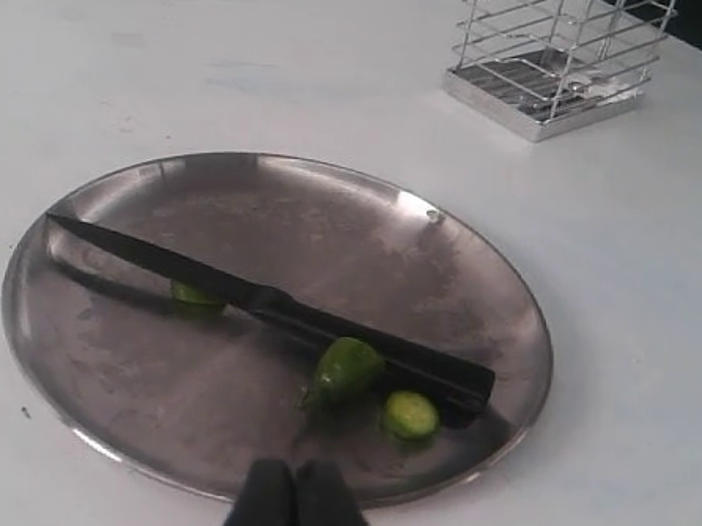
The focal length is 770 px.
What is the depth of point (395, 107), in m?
0.61
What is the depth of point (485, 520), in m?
0.29
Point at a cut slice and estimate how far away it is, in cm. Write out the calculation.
Location: (411, 416)
Edges: (384, 415), (438, 415)
Span in pixels = 438 - 384 = 54 px
Real span ~ 2.3 cm
Depth = focal length * real span / span in pixels = 770 * 2.3 / 54 = 32.8 cm
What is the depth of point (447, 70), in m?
0.66
